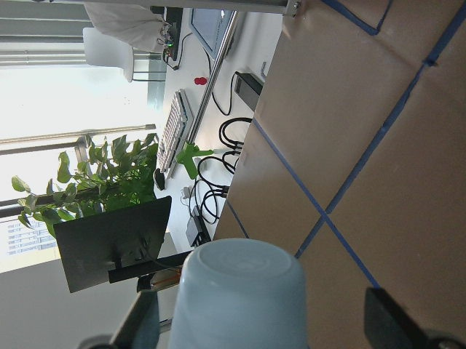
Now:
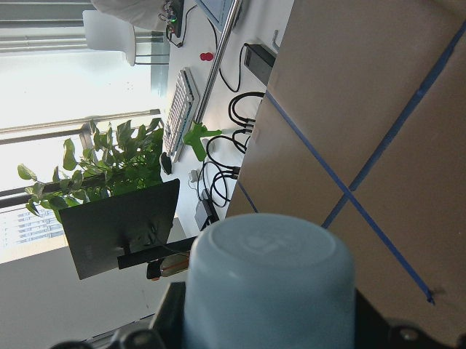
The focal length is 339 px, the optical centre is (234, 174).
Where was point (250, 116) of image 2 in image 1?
[239, 139]
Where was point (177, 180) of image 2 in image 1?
[169, 197]
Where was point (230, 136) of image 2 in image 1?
[220, 157]
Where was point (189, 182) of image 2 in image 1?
[181, 198]
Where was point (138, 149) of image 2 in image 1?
[133, 163]
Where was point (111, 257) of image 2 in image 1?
[102, 271]
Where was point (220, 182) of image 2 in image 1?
[211, 200]
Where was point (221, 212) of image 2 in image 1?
[211, 229]
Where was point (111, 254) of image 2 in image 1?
[102, 267]
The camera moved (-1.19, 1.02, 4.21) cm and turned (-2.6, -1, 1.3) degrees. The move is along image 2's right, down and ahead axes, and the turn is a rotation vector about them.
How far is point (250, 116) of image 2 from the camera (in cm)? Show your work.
In image 1: (239, 139)
Lens distortion: small
Without the rotation = (239, 139) rotated by (2.6, 1, -1.3) degrees = (244, 123)
Disparity in y = 123 - 116 = 7 px, too small to triangulate
Depth by eye ~ 79.0 cm
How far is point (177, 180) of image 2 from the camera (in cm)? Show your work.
In image 1: (169, 197)
Lens distortion: small
Without the rotation = (169, 197) rotated by (2.6, 1, -1.3) degrees = (176, 183)
Disparity in y = 183 - 180 = 3 px, too small to triangulate
Depth by eye ~ 94.6 cm
